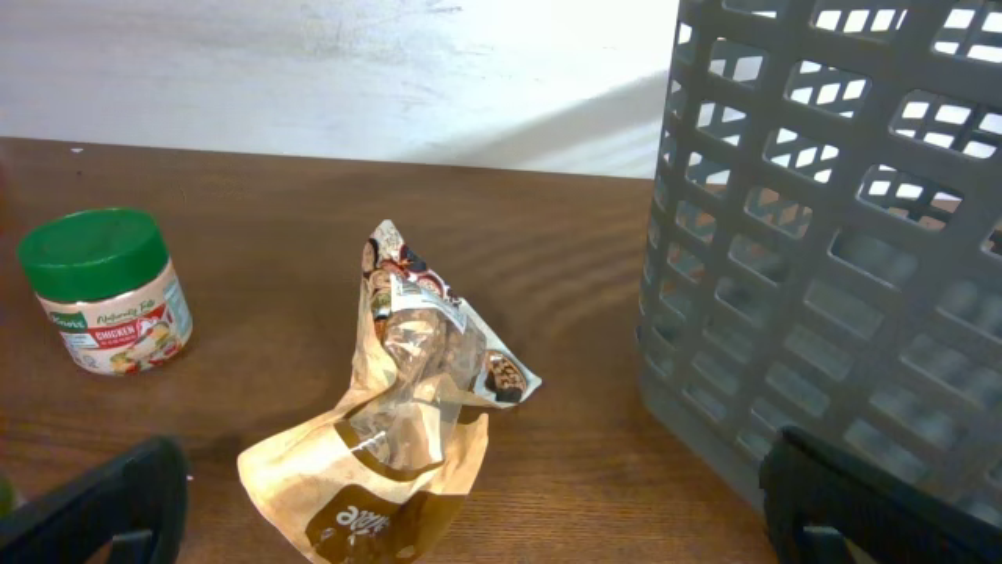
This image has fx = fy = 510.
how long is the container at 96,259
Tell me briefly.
That's around 9.9 centimetres.
